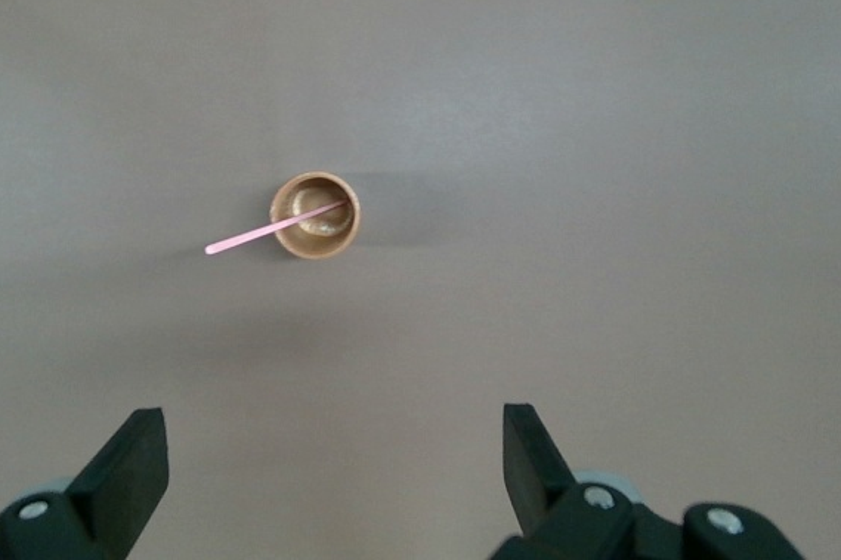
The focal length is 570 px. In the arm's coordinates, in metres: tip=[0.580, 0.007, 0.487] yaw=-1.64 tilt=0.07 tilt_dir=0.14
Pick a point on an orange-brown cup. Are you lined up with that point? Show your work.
Orange-brown cup: pixel (318, 238)
Going straight down, the gripper lands at: (366, 242)
Error right in the picture ≈ -0.050 m
Error up in the picture ≈ 0.009 m
Picture right, in the arm's axes = (cos(yaw), sin(yaw)) = (cos(-1.64), sin(-1.64)) = (-0.069, -0.998)
Picture up, in the arm's axes = (-sin(yaw), cos(yaw)) = (0.998, -0.069)
Move = error right × picture right + error up × picture up = -0.050 × (-0.069, -0.998) + 0.009 × (0.998, -0.069) = (0.012, 0.049) m
New position = tip + move = (0.580, 0.007) + (0.012, 0.049) = (0.592, 0.056) m
Distance to move = √(0.012² + 0.049²) = 0.050 m
Lined up (within 0.02 m)? 0.050 ≥ 0.02, so no
